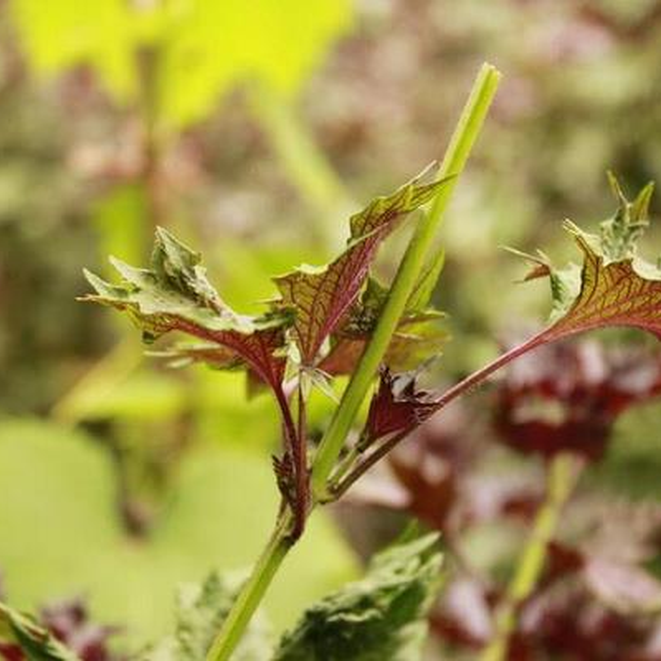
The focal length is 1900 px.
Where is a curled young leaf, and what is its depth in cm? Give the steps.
Position in the image: (194, 309)
Edges: (85, 271), (285, 359)
Apparent size = √((285 - 85)² + (359 - 271)²) = 219 px
Real size ≈ 3.6 cm
Distance from the camera = focal length · real size / apparent size = 1900 · 3.6 / 219 = 31.2 cm
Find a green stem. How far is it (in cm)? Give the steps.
Position in the image: (404, 280)
Edges: (314, 494), (493, 68)
Apparent size = √((493 - 314)² + (494 - 68)²) = 462 px
Real size ≈ 8.0 cm
Distance from the camera = focal length · real size / apparent size = 1900 · 8.0 / 462 = 32.9 cm
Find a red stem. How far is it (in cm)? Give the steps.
Position in the image: (442, 404)
Edges: (331, 489), (546, 332)
Apparent size = √((546 - 331)² + (489 - 332)²) = 266 px
Real size ≈ 4.7 cm
Distance from the camera = focal length · real size / apparent size = 1900 · 4.7 / 266 = 33.6 cm
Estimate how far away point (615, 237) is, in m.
0.332
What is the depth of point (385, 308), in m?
0.334
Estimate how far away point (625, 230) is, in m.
0.332
